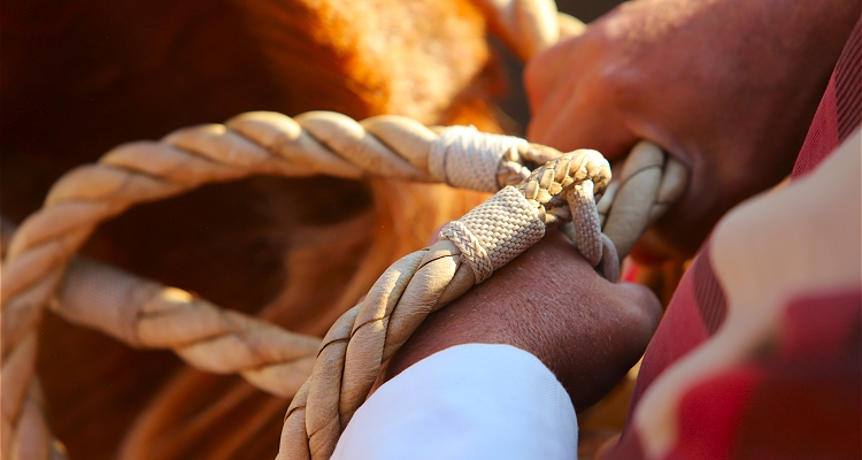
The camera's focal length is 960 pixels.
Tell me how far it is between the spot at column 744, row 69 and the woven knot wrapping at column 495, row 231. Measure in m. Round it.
0.18 meters.

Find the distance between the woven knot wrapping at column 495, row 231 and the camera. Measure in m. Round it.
0.41 meters.

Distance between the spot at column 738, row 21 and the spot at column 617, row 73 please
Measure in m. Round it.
0.07 meters.

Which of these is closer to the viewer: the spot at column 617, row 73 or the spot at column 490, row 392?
The spot at column 490, row 392.

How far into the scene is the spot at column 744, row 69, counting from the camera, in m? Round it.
0.49 meters.

